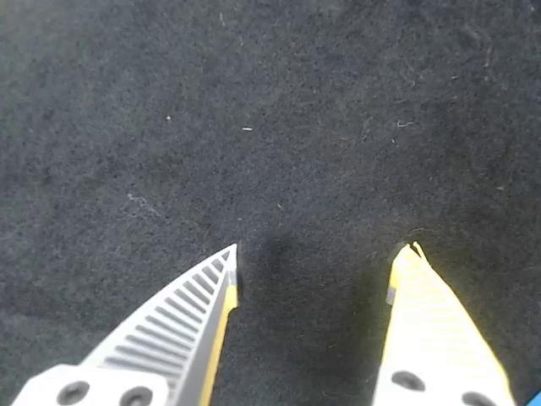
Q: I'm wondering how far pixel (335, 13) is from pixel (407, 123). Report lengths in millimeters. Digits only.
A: 46
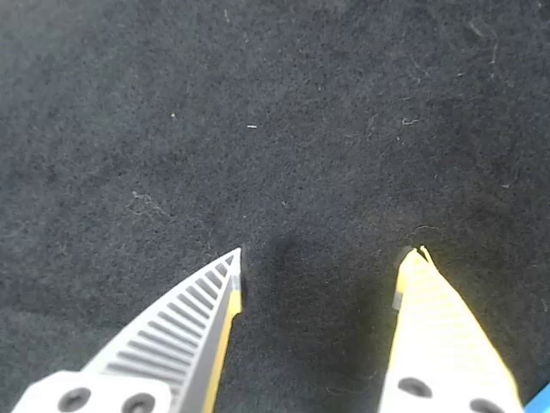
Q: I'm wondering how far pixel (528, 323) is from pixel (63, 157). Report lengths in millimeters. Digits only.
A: 187
